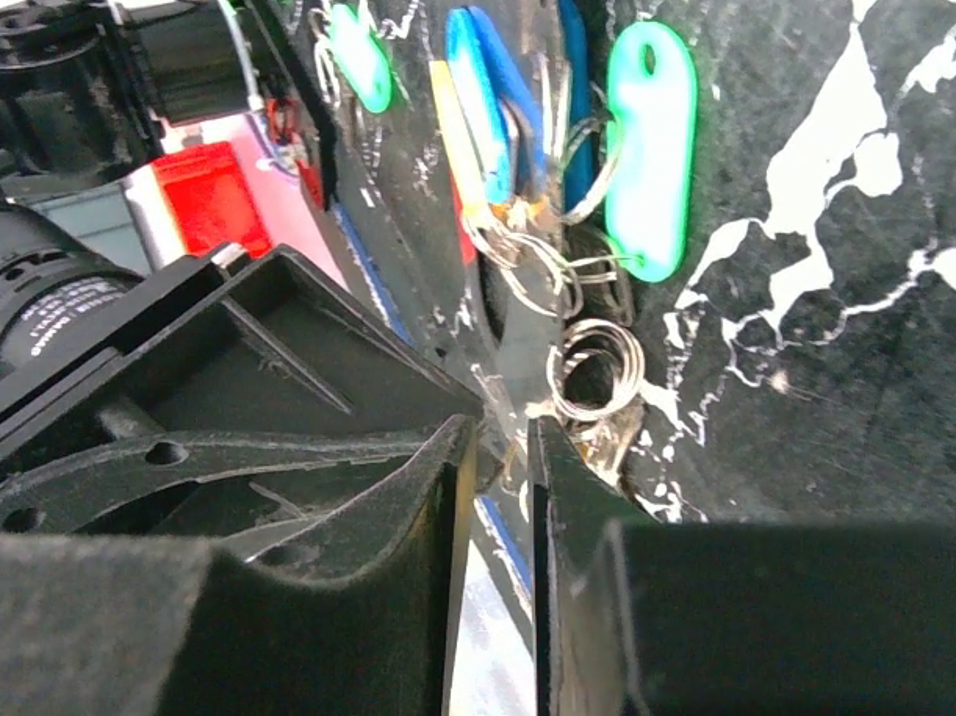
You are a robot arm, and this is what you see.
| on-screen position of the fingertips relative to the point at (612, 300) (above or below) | below |
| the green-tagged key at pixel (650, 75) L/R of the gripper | right |
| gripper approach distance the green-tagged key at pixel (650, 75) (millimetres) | 32 |
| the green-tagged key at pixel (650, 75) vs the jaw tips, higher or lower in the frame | higher |
